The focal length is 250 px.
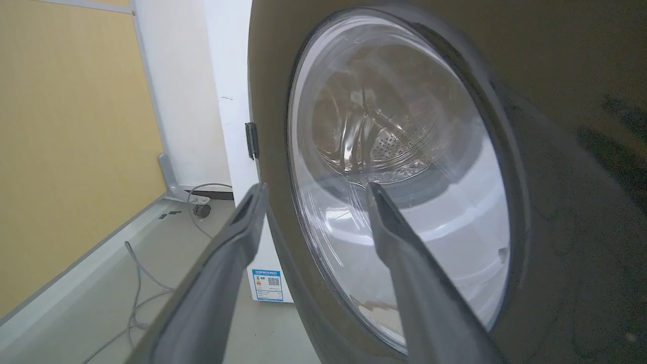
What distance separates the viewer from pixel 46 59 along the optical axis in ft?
1.968

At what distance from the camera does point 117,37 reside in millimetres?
788

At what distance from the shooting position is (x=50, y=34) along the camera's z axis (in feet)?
1.966

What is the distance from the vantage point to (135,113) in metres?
0.891

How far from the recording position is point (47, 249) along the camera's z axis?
2.083 feet

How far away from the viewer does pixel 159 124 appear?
39.58 inches

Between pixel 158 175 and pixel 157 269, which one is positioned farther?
pixel 158 175

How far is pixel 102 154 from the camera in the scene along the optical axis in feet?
2.562

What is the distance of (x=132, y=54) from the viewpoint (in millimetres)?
848

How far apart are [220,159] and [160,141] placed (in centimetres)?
24.4

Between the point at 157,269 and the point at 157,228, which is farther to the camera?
the point at 157,228

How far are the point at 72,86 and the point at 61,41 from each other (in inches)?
4.71

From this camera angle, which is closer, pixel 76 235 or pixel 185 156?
pixel 76 235

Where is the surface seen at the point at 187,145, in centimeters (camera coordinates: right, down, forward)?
(-56.7, -12.2, 105.2)

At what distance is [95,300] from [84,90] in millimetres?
615

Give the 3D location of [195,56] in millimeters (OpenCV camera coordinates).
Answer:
(-453, -427, 894)

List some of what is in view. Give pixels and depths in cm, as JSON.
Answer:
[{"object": "yellow panel", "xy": [65, 151], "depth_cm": 67.2}]

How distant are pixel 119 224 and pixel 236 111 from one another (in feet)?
2.506
